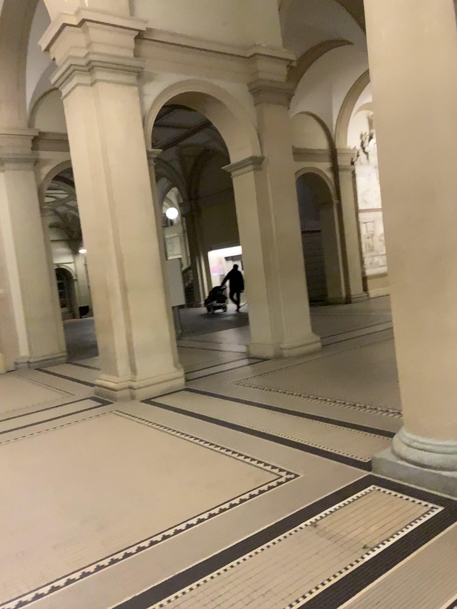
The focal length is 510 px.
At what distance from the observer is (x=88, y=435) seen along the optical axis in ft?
16.1

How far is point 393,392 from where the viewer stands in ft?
16.2

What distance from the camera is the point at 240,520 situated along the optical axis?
9.63ft

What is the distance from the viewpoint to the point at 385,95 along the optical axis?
10.0ft

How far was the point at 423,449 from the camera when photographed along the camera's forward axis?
3133 mm

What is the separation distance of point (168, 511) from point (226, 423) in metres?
1.64

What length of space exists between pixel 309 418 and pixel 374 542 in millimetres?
2111

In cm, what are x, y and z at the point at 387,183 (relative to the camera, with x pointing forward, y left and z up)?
(311, -98, 70)

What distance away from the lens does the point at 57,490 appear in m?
3.69

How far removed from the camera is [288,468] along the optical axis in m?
3.58

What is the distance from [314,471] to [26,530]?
1.89m

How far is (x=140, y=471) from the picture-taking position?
388 centimetres

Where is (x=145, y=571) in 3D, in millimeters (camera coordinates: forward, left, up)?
(2553, 414, -1376)

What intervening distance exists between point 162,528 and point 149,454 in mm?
1270

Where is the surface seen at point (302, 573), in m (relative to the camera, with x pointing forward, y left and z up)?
(2.35, -0.35, -1.28)

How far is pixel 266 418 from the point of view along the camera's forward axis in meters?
4.77

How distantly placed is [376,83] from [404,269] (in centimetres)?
114

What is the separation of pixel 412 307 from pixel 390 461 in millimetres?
1027
